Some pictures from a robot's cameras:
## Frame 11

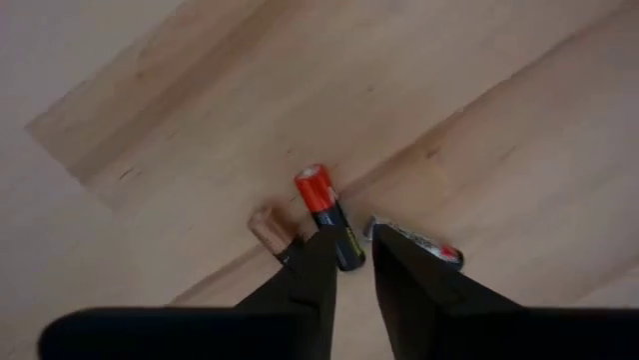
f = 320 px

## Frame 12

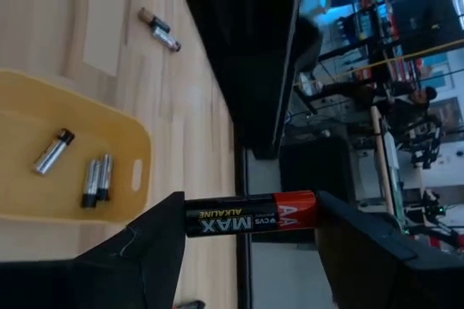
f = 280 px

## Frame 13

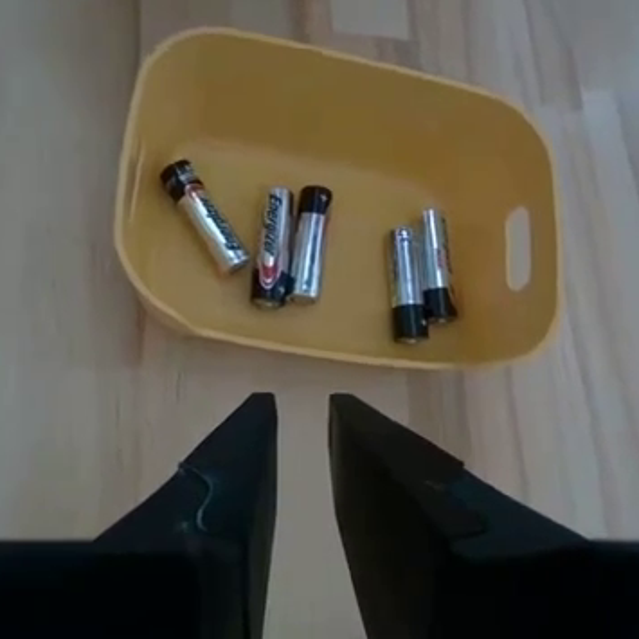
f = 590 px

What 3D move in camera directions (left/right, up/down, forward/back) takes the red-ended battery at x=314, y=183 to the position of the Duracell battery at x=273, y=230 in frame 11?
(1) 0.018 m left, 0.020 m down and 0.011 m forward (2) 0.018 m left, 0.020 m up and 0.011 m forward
(1)

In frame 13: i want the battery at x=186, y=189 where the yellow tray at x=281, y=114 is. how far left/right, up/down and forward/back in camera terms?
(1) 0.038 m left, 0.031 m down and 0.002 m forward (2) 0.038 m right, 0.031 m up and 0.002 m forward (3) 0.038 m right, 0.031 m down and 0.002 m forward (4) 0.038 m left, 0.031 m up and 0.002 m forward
(2)

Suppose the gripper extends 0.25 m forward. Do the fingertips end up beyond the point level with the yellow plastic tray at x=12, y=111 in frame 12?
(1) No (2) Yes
(2)

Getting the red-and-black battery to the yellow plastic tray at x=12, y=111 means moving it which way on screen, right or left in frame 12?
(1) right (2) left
(2)

